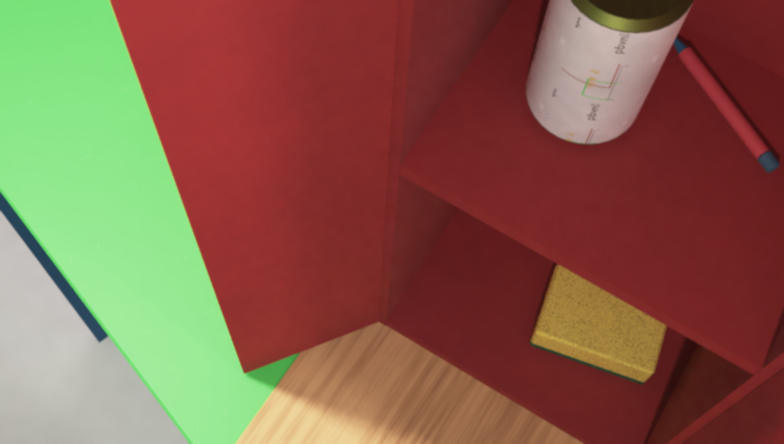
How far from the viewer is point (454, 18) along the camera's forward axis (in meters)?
0.539

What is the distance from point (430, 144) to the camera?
60.8cm

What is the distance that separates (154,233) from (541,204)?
413 millimetres

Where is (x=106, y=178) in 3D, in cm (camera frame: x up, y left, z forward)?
(3.7, 24.3, 91.7)

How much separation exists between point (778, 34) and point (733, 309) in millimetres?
159

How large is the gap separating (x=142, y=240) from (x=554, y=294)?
341mm

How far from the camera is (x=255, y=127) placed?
1.668 ft

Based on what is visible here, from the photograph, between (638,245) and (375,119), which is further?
(638,245)

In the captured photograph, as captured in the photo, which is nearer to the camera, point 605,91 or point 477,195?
point 605,91

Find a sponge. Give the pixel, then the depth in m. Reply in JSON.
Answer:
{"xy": [596, 328], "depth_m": 0.828}

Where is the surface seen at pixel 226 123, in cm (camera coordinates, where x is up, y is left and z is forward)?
(4.5, 7.6, 49.4)

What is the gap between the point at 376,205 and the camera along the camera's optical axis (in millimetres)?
653

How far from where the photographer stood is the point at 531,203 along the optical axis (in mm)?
596

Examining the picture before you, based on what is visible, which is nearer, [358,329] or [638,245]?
[638,245]

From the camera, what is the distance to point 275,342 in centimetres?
81.0

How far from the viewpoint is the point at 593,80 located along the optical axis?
0.545 metres

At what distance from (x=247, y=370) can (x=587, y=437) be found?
269 mm

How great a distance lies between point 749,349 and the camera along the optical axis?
1.859 feet
